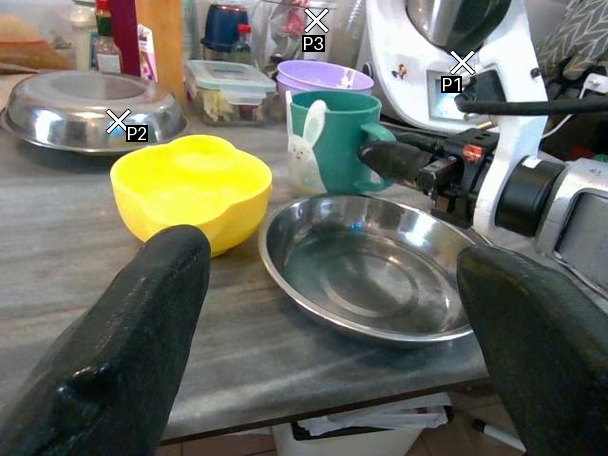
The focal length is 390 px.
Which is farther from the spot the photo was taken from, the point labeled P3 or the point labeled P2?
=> The point labeled P3 lies farther out.
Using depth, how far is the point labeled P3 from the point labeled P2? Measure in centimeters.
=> Approximately 47.2 cm.
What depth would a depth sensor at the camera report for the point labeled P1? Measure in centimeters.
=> Maybe 63.9 cm.
